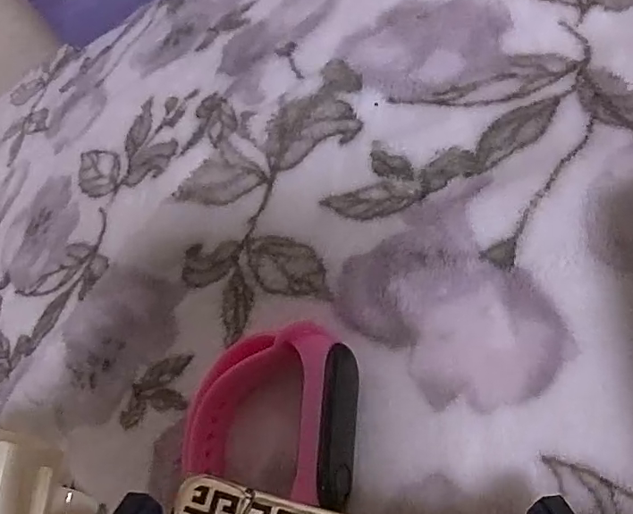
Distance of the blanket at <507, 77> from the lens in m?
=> 0.170 m
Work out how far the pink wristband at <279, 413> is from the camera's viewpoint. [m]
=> 0.155 m
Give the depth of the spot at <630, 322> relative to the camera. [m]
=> 0.121 m
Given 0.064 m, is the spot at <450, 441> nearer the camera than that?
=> nope
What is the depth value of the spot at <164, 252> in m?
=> 0.205 m
